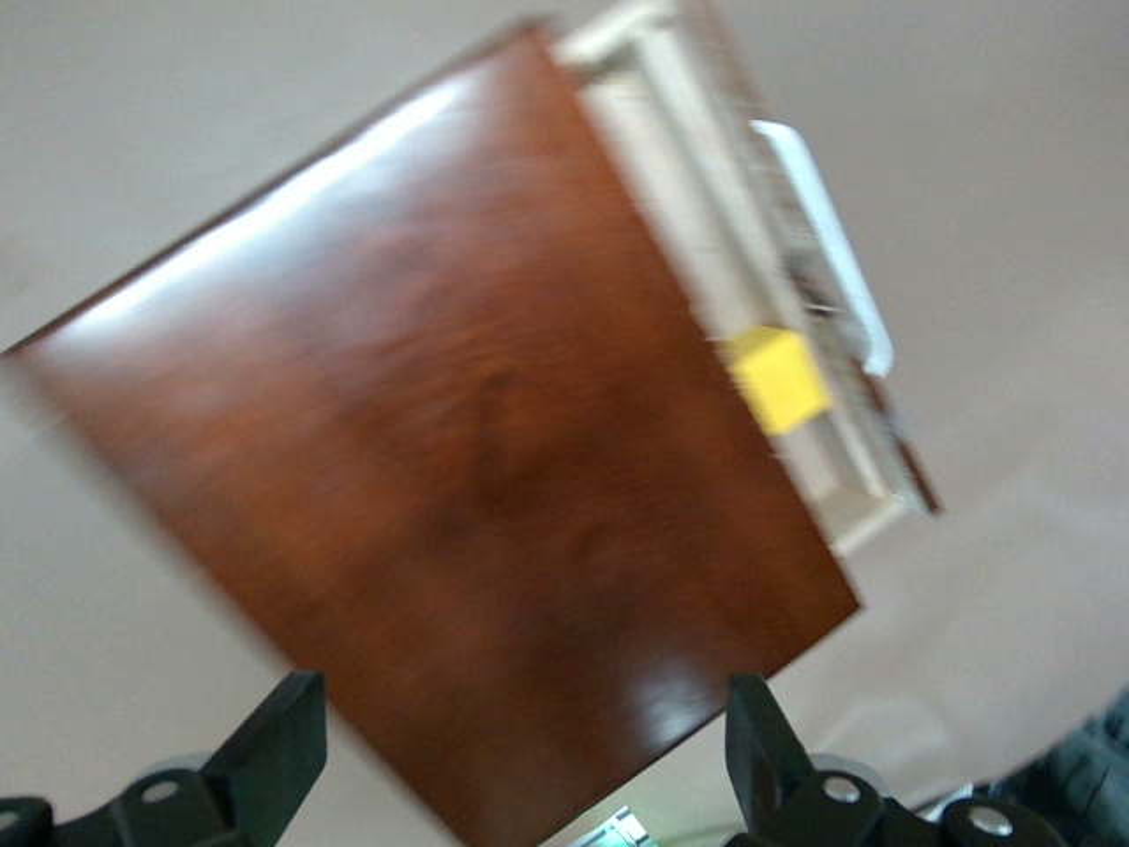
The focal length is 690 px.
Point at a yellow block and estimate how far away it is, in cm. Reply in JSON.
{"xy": [773, 369], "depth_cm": 38.5}
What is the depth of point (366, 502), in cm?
30.6
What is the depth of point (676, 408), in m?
0.328
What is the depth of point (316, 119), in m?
0.453
